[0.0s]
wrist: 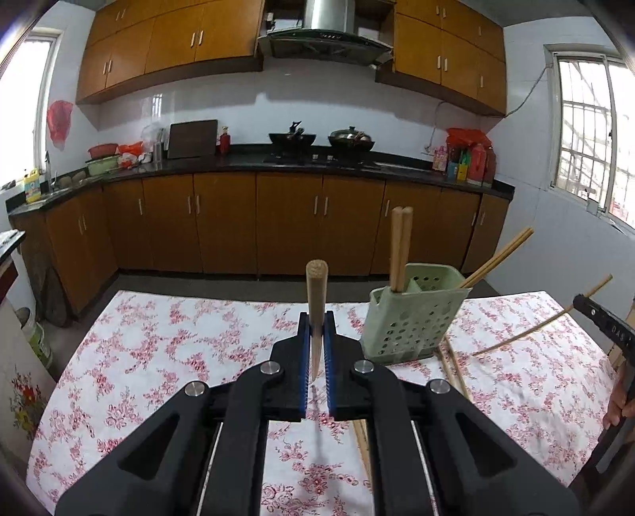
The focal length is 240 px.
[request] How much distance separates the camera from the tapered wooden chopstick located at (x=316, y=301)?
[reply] 10.8 cm
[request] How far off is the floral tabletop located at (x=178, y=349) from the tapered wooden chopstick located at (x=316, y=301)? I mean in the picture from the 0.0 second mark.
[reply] 32.3 cm
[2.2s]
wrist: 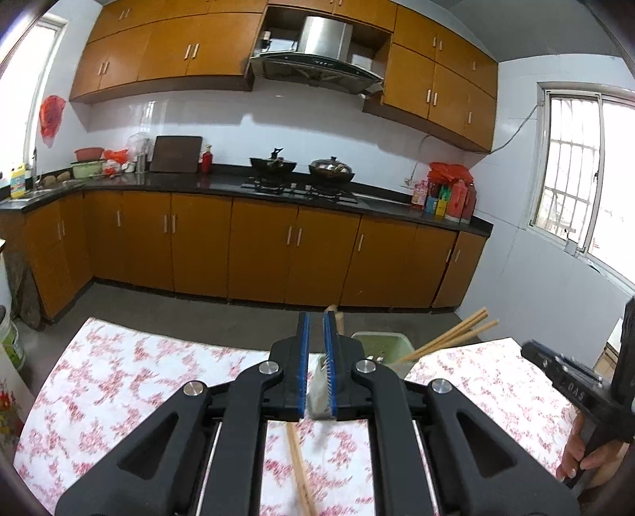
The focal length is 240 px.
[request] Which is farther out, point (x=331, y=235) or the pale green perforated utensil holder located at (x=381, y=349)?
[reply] point (x=331, y=235)
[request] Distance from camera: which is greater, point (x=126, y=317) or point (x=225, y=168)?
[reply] point (x=225, y=168)
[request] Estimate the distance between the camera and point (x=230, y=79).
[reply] 120.9 cm
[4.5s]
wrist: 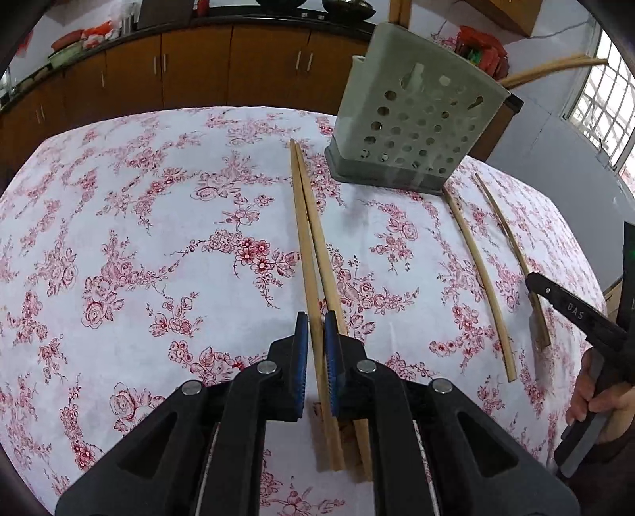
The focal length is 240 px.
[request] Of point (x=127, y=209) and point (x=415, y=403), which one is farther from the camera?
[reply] point (x=127, y=209)
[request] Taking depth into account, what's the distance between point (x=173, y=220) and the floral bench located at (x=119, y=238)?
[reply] 4.4 cm
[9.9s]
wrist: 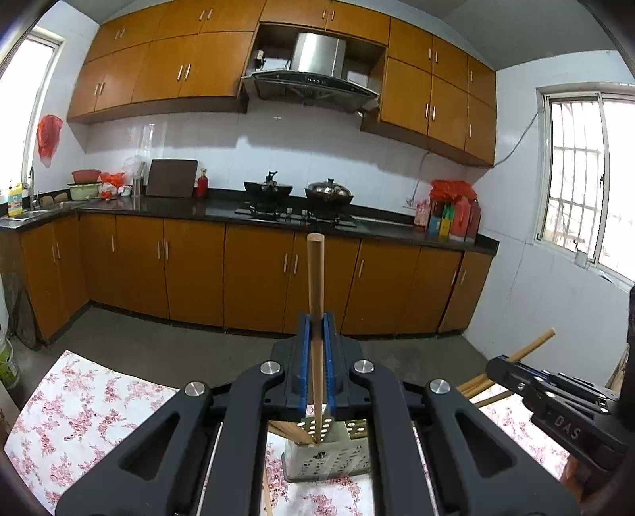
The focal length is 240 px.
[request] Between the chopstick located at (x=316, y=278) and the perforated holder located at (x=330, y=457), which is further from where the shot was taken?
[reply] the perforated holder
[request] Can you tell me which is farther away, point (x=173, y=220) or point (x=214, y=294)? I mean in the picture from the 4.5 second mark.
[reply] point (x=173, y=220)
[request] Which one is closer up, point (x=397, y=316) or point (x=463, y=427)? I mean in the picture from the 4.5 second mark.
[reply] point (x=463, y=427)
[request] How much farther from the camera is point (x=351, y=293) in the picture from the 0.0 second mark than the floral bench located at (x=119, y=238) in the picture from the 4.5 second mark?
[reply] 144.8 cm
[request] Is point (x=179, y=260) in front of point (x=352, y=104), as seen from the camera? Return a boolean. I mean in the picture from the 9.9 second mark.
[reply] true
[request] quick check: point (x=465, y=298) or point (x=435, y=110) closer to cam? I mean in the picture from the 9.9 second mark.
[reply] point (x=435, y=110)
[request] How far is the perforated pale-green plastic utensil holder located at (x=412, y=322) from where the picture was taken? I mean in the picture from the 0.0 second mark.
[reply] 29.7 cm
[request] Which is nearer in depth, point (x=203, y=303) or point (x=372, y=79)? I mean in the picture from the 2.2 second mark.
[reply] point (x=372, y=79)
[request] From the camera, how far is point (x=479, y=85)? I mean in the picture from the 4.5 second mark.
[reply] 12.5 cm
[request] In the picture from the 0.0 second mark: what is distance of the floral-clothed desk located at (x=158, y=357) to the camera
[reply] 29.5 cm
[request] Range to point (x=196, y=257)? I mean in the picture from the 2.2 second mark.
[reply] 137.6 cm
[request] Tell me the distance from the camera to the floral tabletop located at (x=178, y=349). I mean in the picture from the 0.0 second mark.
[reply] 31.7 cm
